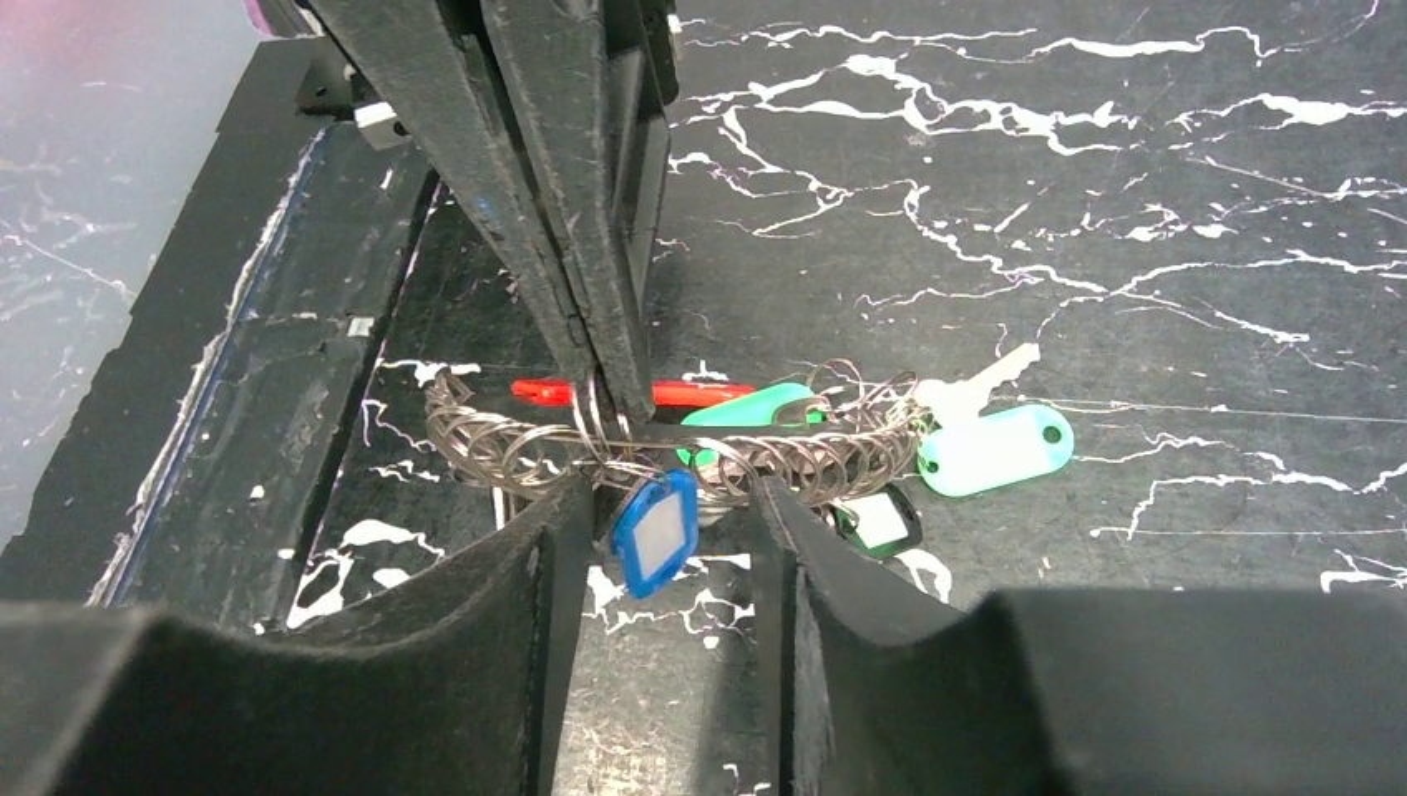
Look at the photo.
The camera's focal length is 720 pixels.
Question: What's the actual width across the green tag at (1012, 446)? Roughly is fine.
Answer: Around 2 cm

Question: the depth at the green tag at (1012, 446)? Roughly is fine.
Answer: Around 23 cm

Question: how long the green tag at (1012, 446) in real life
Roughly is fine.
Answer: Around 5 cm

